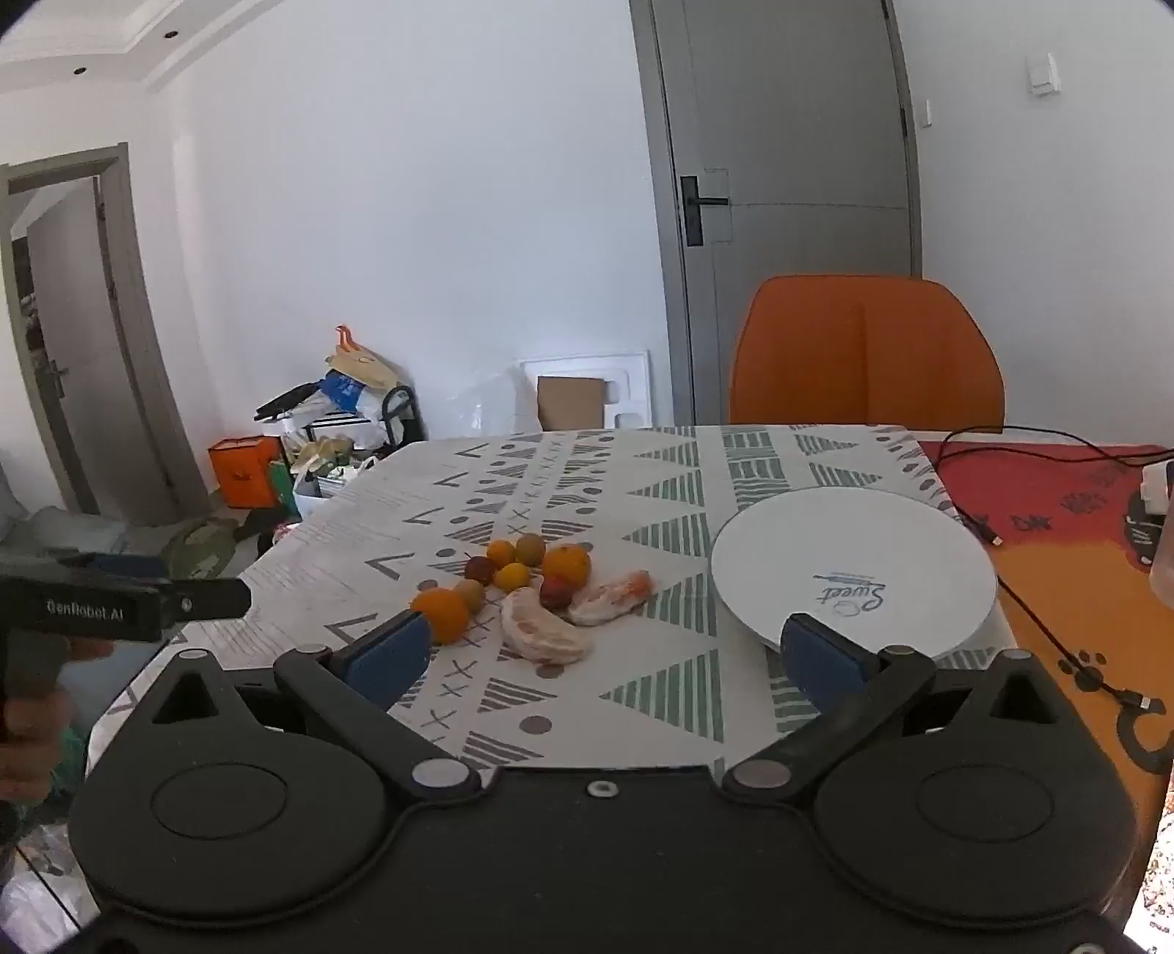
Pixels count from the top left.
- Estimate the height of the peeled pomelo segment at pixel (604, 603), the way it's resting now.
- 17 mm
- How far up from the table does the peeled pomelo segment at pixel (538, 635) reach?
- 18 mm
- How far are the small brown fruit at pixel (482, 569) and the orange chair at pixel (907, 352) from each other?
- 759 mm
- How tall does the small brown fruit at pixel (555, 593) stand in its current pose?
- 21 mm
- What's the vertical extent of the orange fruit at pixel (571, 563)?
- 31 mm
